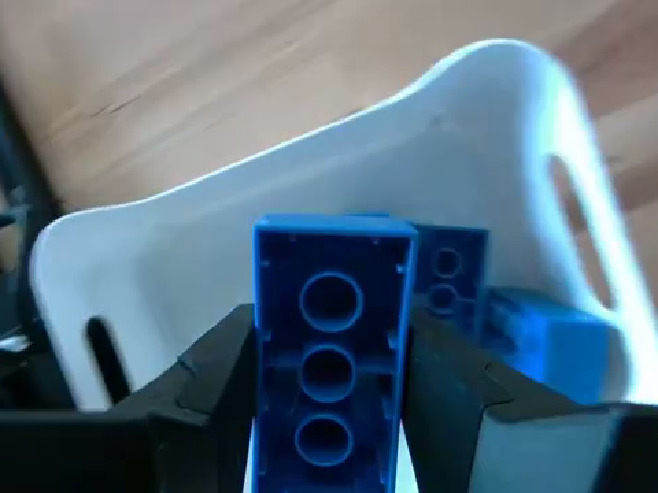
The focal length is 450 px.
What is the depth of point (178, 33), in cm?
23.2
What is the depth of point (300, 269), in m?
0.090
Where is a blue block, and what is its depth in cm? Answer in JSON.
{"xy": [549, 337], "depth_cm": 14.8}
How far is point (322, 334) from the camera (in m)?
0.092
